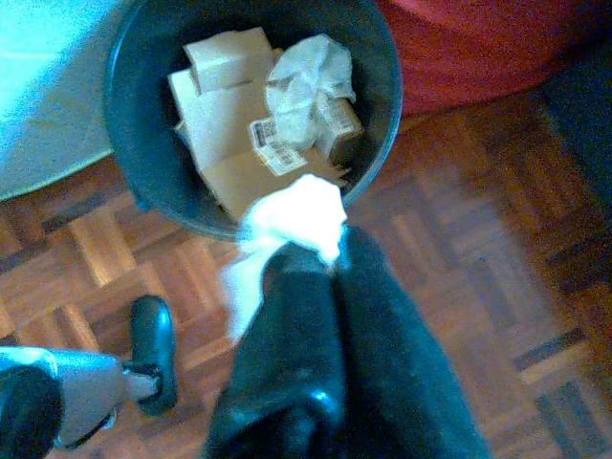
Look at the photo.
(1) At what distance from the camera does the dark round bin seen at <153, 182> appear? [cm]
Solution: roughly 42.1 centimetres
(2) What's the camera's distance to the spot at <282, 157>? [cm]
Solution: roughly 49.6 centimetres
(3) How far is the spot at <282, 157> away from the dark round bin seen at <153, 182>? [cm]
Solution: roughly 16.0 centimetres
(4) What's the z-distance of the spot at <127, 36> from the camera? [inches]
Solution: roughly 15.8 inches
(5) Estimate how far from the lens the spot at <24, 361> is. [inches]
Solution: roughly 12.3 inches
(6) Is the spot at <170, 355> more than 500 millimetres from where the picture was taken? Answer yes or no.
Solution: yes
